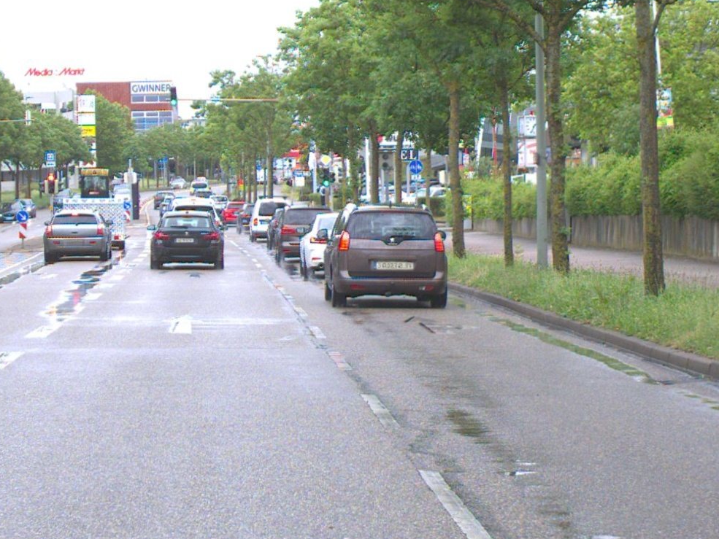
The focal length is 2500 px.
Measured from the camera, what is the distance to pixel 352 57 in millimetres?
72364

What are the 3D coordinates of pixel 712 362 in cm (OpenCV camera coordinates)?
(336, 88, 2400)

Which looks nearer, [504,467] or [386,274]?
[504,467]

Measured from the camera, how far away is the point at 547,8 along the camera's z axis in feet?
128

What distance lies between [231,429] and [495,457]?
2.23m

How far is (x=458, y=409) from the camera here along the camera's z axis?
63.4 feet

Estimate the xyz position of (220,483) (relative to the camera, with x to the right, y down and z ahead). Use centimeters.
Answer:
(-78, 118, 1390)

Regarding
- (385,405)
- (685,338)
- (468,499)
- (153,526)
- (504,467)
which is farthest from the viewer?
(685,338)

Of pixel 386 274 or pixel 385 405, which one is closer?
pixel 385 405

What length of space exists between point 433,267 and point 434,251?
258 millimetres

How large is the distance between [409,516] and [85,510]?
64.6 inches

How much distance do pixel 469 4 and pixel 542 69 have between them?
7.17 feet

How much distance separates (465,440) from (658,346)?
34.6ft

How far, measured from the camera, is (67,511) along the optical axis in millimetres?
12570

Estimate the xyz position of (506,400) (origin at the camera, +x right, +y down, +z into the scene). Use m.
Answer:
(1.16, 1.03, 19.92)

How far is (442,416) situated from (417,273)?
64.3 ft

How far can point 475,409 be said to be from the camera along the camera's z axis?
1935 centimetres

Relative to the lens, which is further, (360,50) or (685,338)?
(360,50)

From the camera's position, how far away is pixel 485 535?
12.0m

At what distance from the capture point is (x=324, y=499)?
13.2 m

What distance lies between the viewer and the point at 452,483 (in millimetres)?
14303

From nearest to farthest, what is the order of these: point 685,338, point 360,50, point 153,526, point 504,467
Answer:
point 153,526, point 504,467, point 685,338, point 360,50

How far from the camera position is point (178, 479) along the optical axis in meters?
14.1
